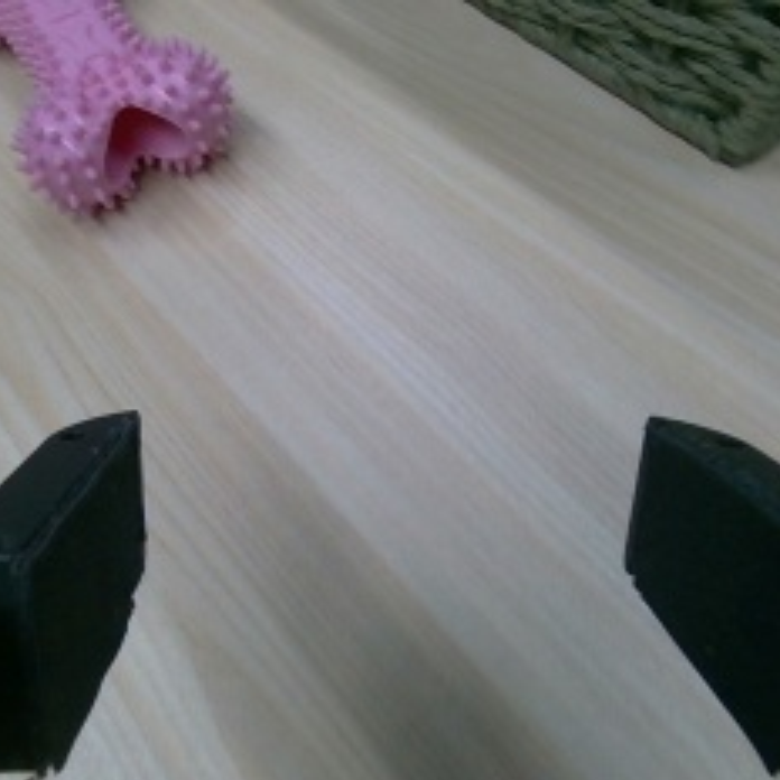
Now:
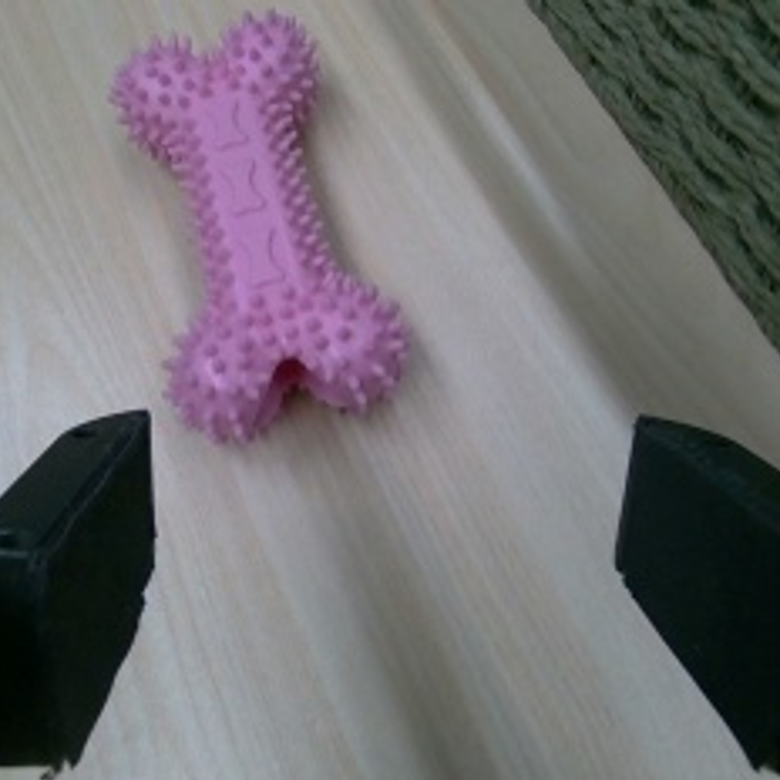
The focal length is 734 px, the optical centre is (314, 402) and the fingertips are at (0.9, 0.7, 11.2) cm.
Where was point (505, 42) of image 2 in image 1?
out of view
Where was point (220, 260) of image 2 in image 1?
[47, 54]
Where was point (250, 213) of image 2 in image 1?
[68, 19]
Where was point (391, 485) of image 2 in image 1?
[251, 221]
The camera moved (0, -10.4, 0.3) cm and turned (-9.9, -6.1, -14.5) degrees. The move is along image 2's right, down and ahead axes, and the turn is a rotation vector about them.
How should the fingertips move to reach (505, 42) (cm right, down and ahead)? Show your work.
Match in image 1: out of view, so can't triangulate
Depth ~ 22.1 cm
Right of the camera ~ 5.8 cm
Down from the camera ~ -11.0 cm
Offset = (right, down, depth) - fingertips = (5.8, -11.0, 22.1) - (0.9, 0.7, 11.2) = (4.9, -11.7, 10.9) cm
Between the fingers? no
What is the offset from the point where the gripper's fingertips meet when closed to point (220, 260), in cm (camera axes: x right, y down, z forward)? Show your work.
Match in image 1: (47, 54)
Lens distortion: small
Corrected for the turn = (47, 54) rotated by (9.9, 6.1, 14.5) degrees = (226, -156)
Shift in y = -156 - 260 = -416 px
Pixels from centre = -156 - 402 = -558 px
Depth = (focal length * move down - pixels from centre * move ahead) / shift = (734 * (-10.4) - (-558) * 0.3) / (-416) = (-7633.6 - (-167.4)) / (-416) = -7466.2 / (-416) = 17.9 cm
Right of the camera = (x - centre x) * depth / focal length = (220 - 314) * 17.9 / 734 = -2.3 cm
Down from the camera = (y - centre y) * depth / focal length = (260 - 402) * 17.9 / 734 = -3.5 cm
Offset = (right, down, depth) - fingertips = (-2.3, -3.5, 17.9) - (0.9, 0.7, 11.2) = (-3.2, -4.2, 6.7) cm
Between the fingers? no
